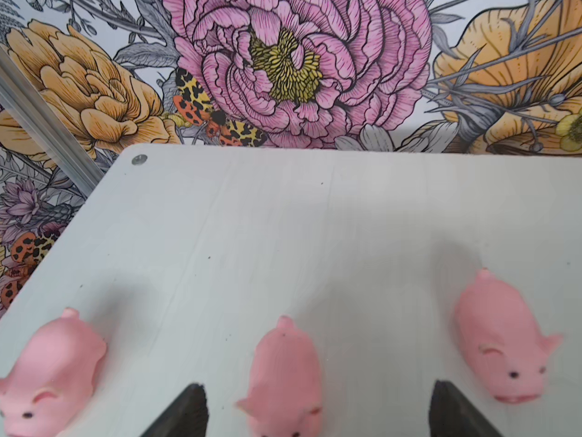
- Range to the pink pig in inches?
= 4.7
- If the gripper were to line up with the pink pig, would it shift left or right?
= left
